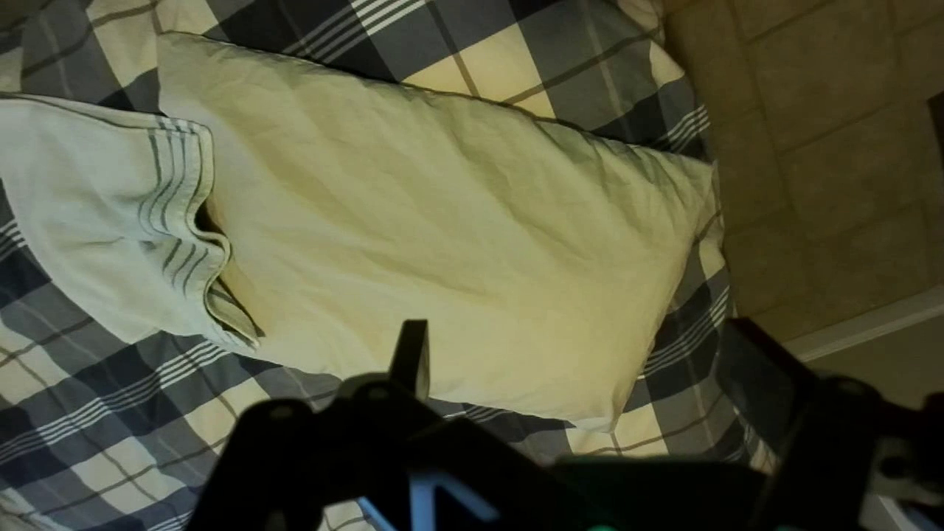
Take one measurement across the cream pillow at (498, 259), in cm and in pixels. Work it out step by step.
True size ≈ 60.1 cm
Edges: (211, 194), (669, 298)
Apparent size = √((669 - 211)² + (298 - 194)²) = 470 px
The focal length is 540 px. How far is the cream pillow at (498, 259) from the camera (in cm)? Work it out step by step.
Distance from the camera = focal length × true size / apparent size = 540 × 60.1 / 470 = 69.1 cm
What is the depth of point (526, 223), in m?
0.660
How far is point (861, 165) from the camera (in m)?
1.429
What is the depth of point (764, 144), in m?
1.406
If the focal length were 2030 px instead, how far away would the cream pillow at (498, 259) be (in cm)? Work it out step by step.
Distance from the camera = focal length × true size / apparent size = 2030 × 60.1 / 470 = 259.6 cm
